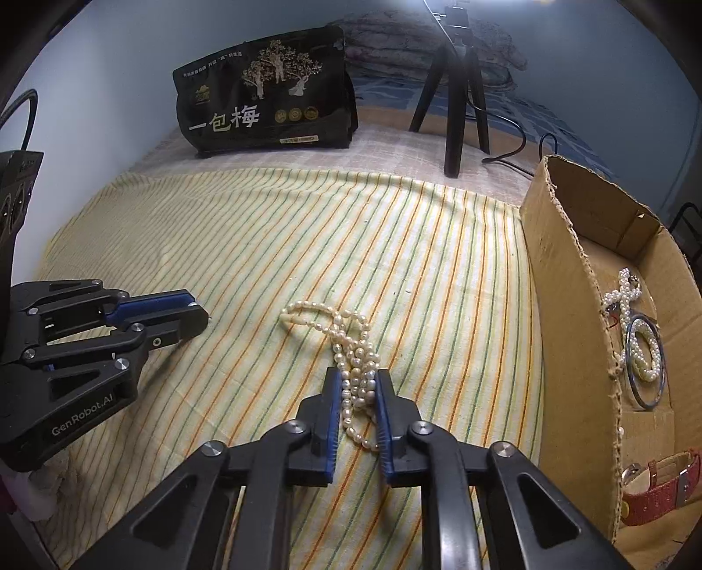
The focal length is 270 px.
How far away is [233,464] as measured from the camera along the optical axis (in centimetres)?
6.0

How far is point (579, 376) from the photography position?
7.7cm

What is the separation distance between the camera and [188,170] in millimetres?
272

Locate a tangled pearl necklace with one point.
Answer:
(347,325)

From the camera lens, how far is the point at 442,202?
0.633 ft

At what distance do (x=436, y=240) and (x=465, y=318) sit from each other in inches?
2.42

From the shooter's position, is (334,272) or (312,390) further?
(334,272)

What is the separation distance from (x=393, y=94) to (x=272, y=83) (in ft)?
1.41

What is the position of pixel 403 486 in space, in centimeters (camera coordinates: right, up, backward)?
(1.4, -5.1, -6.3)

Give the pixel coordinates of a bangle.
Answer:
(645,360)

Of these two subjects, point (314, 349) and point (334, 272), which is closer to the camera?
point (314, 349)

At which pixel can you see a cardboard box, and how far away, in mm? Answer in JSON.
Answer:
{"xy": [566, 281], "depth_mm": 99}

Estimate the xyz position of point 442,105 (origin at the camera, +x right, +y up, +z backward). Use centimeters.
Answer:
(21.2, 47.2, -48.3)

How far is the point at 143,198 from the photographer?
0.24 m

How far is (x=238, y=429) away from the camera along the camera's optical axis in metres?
0.11

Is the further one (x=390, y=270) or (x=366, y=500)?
(x=390, y=270)

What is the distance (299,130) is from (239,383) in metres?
0.27

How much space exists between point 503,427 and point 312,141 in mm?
319

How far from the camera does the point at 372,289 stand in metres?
0.15

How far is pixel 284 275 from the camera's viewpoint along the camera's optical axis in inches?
6.32

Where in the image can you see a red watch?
(658, 487)
